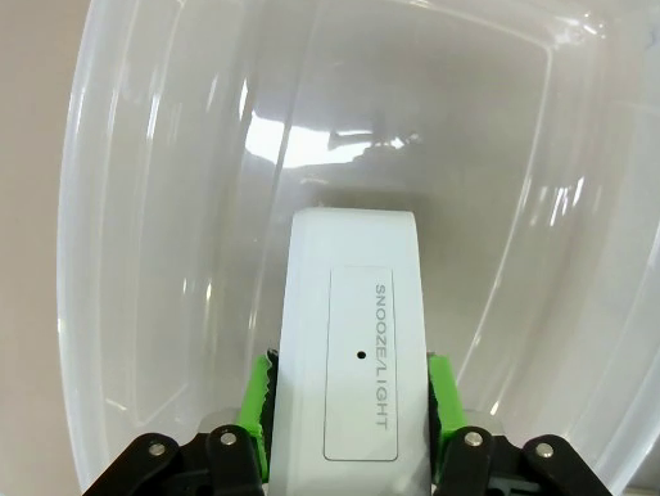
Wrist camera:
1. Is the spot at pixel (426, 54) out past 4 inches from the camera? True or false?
true
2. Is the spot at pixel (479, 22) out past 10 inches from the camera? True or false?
false
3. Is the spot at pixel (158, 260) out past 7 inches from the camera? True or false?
true
